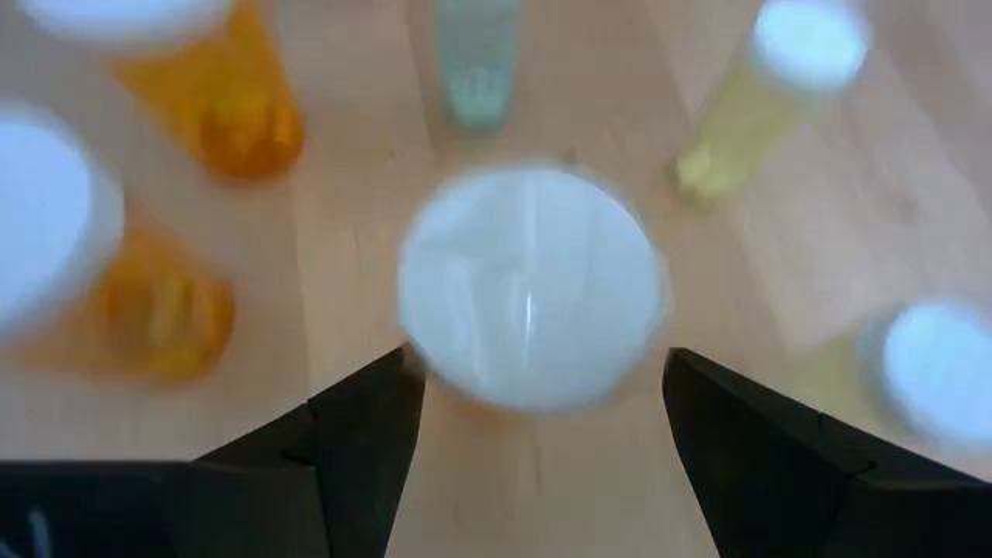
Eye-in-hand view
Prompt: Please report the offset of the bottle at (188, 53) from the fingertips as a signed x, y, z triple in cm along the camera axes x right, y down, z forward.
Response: (-8.1, -7.2, 0.4)

